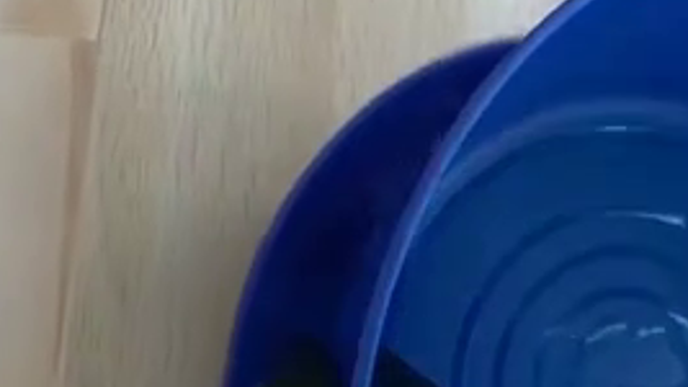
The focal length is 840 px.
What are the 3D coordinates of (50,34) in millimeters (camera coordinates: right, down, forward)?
(-106, -57, 295)

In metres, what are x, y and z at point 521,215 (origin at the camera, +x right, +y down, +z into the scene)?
(0.030, 0.004, 0.143)

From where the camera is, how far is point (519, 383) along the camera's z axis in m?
0.144

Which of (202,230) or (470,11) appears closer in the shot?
(202,230)

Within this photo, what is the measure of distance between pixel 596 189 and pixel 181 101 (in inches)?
3.10

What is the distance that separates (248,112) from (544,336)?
7.1 cm

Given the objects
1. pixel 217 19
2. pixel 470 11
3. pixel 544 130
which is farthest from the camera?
pixel 470 11

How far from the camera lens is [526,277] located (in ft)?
0.472

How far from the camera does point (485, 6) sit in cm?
19.0

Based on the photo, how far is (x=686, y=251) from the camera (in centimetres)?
15.2

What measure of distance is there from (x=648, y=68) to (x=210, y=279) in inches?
3.39

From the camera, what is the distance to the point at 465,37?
0.613ft

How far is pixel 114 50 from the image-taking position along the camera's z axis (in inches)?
6.29

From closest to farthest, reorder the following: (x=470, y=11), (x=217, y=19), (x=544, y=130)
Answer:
(x=544, y=130), (x=217, y=19), (x=470, y=11)

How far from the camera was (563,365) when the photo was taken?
14.7 centimetres

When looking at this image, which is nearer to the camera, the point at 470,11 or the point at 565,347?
the point at 565,347

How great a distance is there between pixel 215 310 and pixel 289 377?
7.4 centimetres

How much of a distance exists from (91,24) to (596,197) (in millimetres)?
215

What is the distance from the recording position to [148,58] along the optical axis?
6.36 inches

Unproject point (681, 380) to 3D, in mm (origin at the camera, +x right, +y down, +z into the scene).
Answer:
(60, 34, 153)

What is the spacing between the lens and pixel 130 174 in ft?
0.518

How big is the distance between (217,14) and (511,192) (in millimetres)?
69
